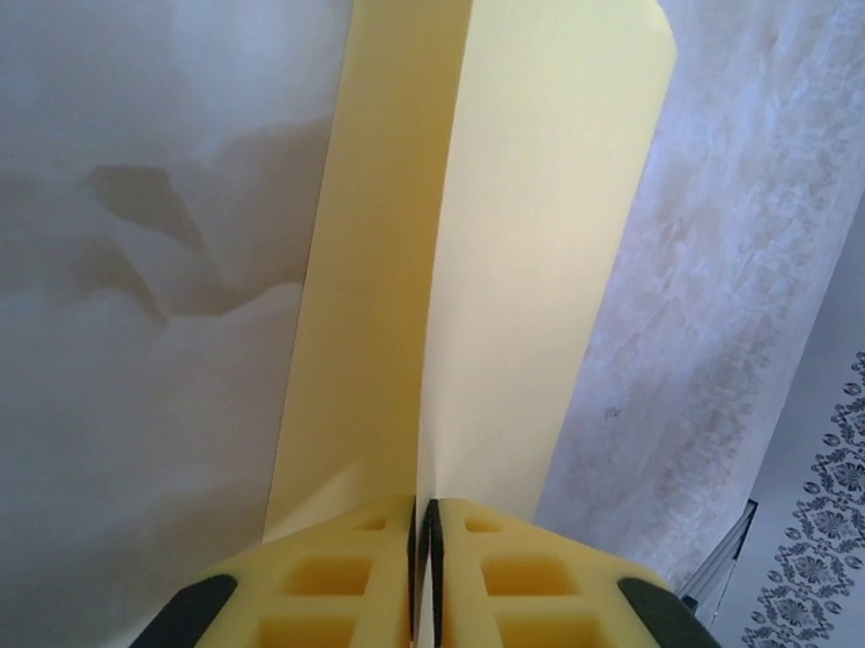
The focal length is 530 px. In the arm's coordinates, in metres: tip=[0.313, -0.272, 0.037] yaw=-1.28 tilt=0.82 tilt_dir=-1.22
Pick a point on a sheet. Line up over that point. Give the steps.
Sheet: at (541, 270)
Spot straight below the gripper: (362, 477)
Offset right in the image: about 0.057 m
Offset up in the image: about 0.030 m
Image right, in the arm's axes = (cos(yaw), sin(yaw)) = (cos(-1.28), sin(-1.28)) = (0.287, -0.958)
Image up, in the arm's axes = (-sin(yaw), cos(yaw)) = (0.958, 0.287)
Move = offset right * image right + offset up * image up = 0.057 * (0.287, -0.958) + 0.030 * (0.958, 0.287) = (0.045, -0.046) m
New position = tip + move = (0.313, -0.272) + (0.045, -0.046) = (0.358, -0.318) m
Length of the move = sqrt(0.045^2 + (-0.046)^2) = 0.064 m
Lined up before the move (within 0.02 m)? 0.064 >= 0.02, so no
